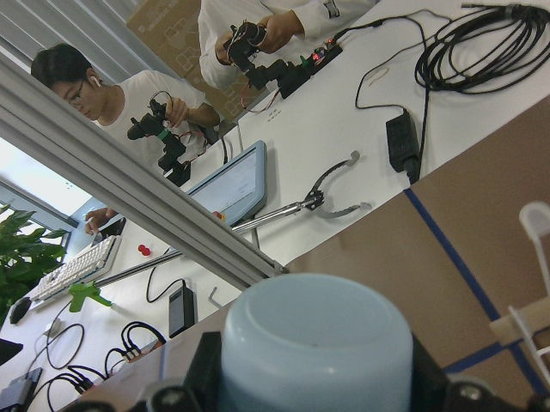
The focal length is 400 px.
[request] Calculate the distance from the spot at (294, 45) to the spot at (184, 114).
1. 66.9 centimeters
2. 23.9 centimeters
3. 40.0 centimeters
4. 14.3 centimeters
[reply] 3
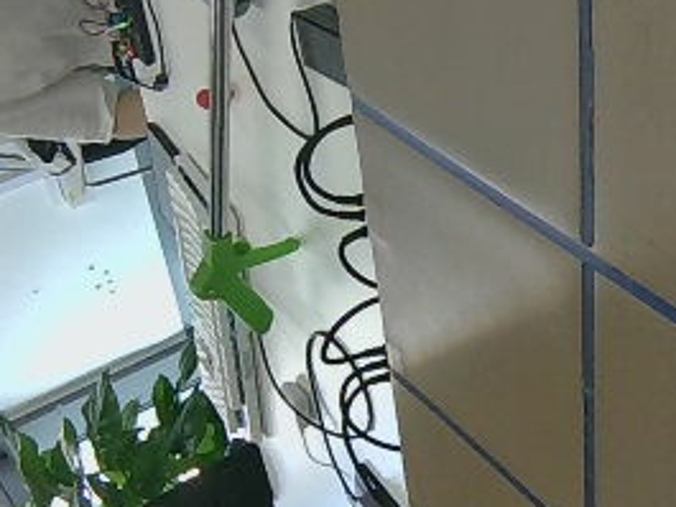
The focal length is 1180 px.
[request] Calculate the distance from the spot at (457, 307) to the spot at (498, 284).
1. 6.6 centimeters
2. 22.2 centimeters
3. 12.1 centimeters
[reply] 1
